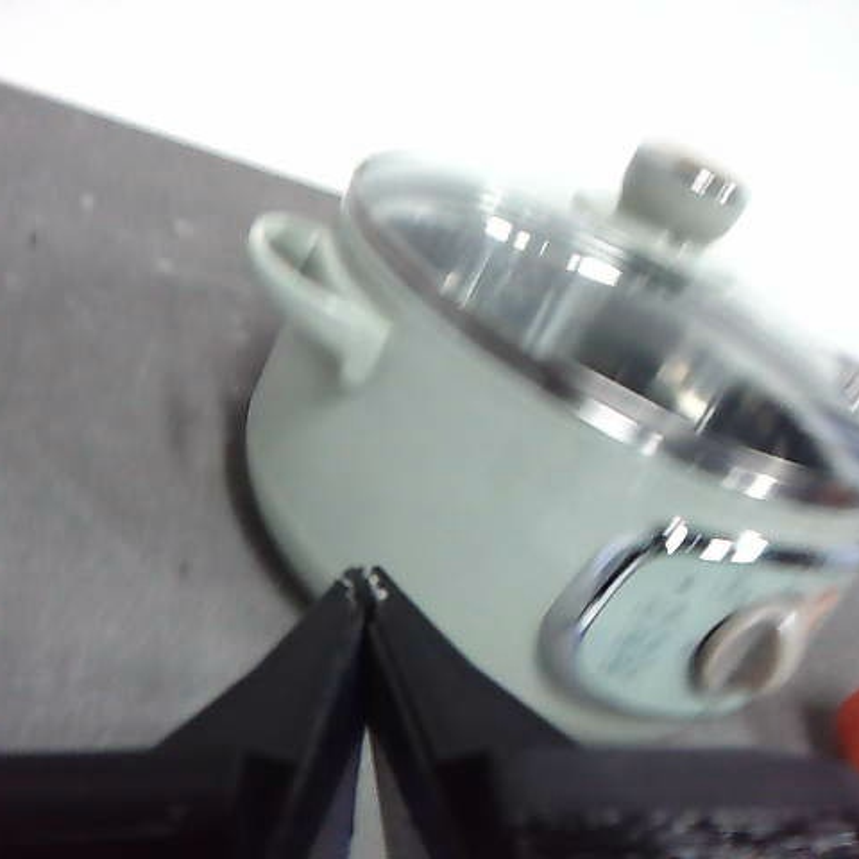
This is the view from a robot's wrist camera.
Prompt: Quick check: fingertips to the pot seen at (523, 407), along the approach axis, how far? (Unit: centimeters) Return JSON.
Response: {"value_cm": 11.0}

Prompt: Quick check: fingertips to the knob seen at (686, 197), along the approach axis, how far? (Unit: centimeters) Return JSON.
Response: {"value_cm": 18.9}

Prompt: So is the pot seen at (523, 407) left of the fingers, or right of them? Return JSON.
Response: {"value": "right"}

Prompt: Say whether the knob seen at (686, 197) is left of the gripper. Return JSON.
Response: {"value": false}

